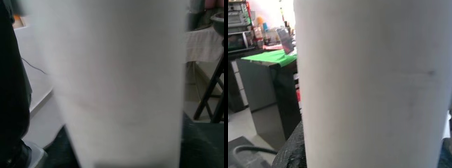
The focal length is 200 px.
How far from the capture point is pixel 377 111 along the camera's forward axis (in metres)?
0.053

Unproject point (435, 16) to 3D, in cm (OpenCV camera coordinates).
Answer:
(2.3, -1.6, 4.8)

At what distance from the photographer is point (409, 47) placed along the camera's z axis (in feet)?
0.159

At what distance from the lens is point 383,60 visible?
0.049m

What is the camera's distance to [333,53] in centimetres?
5.1

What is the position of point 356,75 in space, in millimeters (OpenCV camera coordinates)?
(4, -2, 51)

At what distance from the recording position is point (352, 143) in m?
0.056

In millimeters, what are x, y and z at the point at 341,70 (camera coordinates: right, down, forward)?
(0, -3, 52)

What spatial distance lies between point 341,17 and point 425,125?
38 mm

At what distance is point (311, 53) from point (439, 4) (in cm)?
3.4

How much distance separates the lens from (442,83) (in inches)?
2.12

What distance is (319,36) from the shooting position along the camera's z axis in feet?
0.170

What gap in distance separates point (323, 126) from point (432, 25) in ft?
0.129

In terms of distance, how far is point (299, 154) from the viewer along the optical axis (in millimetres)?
65

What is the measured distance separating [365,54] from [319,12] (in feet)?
0.053

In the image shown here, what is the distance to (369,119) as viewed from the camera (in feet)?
0.176

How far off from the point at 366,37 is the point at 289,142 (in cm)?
4.7
